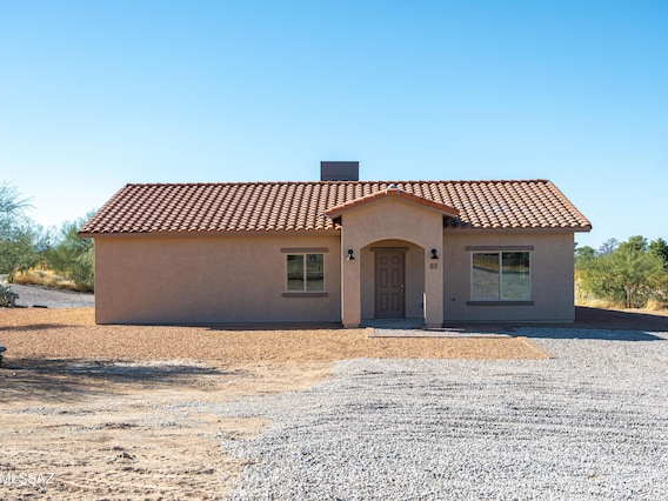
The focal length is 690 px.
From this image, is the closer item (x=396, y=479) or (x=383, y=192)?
(x=396, y=479)

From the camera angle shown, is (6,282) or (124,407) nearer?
(124,407)

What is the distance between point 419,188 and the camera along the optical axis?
76.7 feet

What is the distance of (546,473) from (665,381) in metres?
5.86

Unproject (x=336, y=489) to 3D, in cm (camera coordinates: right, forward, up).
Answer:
(2, 564, -194)

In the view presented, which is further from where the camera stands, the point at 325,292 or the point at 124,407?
the point at 325,292

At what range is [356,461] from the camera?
6.36m

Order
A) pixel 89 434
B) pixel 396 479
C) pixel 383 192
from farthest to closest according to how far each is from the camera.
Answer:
pixel 383 192, pixel 89 434, pixel 396 479

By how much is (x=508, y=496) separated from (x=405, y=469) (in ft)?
3.20

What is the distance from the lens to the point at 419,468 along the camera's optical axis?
245 inches

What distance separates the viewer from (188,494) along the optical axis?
5473 millimetres

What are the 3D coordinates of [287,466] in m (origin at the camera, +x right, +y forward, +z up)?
(-0.41, 6.19, -1.93)

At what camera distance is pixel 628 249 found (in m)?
29.1

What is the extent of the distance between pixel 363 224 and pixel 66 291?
24251 mm

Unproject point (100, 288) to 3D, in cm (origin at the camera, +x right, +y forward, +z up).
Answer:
(-699, 2075, -114)

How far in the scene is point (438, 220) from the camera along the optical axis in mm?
18895

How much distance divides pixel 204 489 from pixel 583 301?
87.0 ft

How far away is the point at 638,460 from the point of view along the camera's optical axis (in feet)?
21.8

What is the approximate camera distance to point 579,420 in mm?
8200

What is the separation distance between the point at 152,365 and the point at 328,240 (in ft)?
27.2

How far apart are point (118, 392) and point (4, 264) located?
30844mm

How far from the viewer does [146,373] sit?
1226 centimetres

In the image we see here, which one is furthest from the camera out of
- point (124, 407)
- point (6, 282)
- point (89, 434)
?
point (6, 282)
